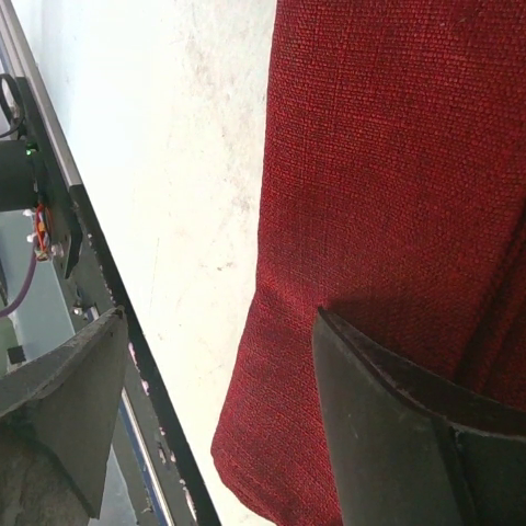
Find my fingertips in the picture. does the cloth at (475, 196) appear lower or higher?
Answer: In the picture, the cloth at (475, 196) appears higher than the fingertips.
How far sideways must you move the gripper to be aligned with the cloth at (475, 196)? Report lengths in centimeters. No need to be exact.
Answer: Compared with the fingertips, the cloth sits off to the side by 5 centimetres to the right.
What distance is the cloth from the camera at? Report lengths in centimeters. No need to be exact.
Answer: The distance between the lens and the cloth is 10 centimetres.
